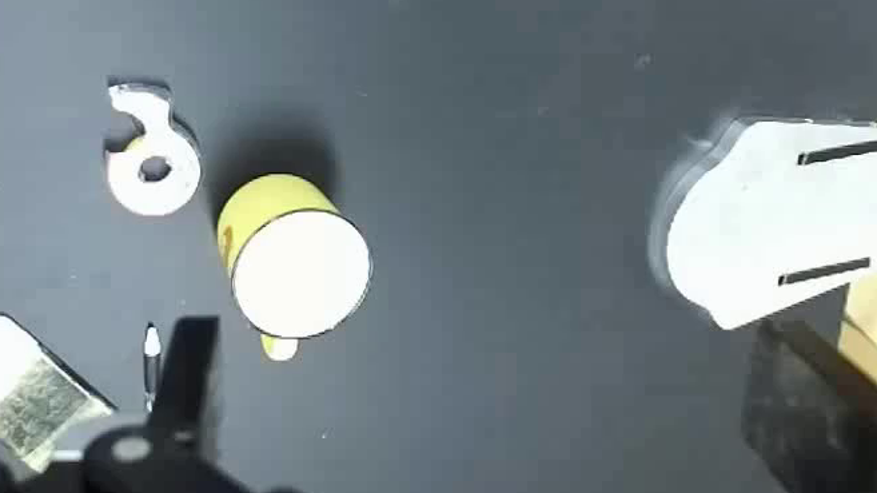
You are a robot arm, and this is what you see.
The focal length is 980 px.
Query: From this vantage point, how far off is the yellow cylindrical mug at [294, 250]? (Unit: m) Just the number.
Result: 0.633
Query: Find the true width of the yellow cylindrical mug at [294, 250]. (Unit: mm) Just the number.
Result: 87
